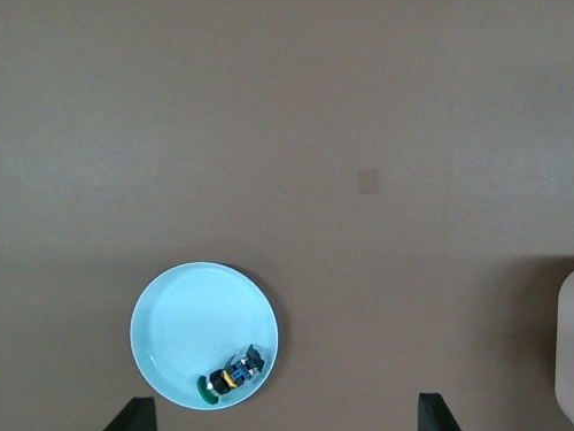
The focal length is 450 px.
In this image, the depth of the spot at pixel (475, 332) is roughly 52.3 cm.
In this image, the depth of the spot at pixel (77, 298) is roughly 58.6 cm.
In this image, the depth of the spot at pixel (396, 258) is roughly 53.4 cm.
